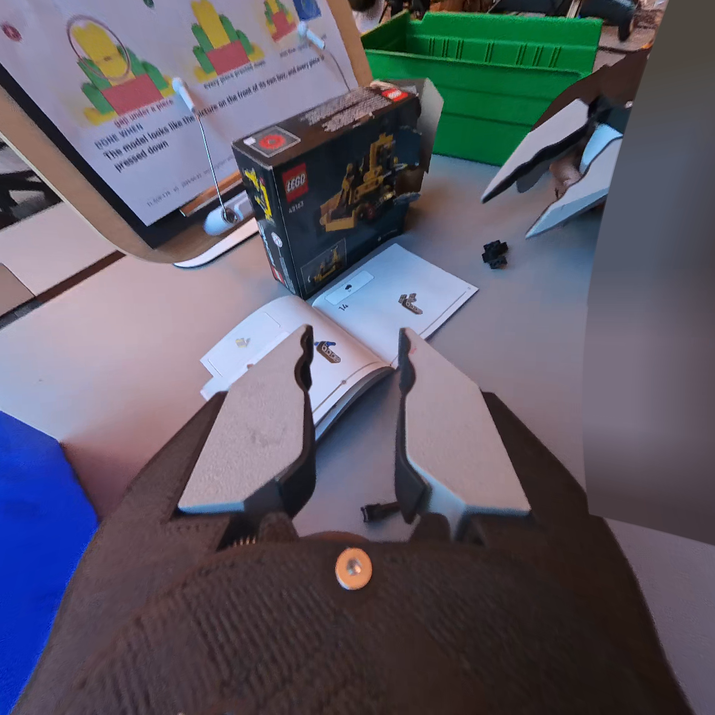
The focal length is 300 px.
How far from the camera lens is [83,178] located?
0.191 m

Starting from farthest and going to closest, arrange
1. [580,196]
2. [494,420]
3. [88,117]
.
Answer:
[580,196] → [88,117] → [494,420]

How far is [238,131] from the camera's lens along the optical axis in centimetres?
25.1

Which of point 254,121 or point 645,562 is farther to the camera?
point 254,121

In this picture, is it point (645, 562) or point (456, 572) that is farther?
point (645, 562)

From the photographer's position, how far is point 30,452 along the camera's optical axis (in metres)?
0.175

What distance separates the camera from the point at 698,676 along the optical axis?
14.3cm

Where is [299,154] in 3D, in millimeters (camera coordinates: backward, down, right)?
(-190, -126, -36)

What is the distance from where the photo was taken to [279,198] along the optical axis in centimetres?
19.8

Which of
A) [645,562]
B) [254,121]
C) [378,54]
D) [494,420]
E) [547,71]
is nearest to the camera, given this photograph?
[494,420]

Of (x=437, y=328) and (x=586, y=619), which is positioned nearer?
(x=586, y=619)

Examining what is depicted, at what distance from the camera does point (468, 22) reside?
1.478 feet

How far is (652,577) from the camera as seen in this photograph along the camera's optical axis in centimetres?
16.4

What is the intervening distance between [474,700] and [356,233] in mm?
291

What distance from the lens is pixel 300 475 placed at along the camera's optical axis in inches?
2.79

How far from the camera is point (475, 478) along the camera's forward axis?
6.8cm

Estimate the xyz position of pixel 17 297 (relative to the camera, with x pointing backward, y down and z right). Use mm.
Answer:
(-303, -59, -340)

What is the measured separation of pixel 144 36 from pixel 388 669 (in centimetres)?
33.5

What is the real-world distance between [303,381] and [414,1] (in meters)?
2.721

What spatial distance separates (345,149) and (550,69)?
0.264 metres

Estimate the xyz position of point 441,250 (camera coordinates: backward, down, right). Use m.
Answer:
(-0.318, -0.111, 0.088)

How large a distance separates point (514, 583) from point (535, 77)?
45.3 centimetres

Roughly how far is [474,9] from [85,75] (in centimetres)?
405.1
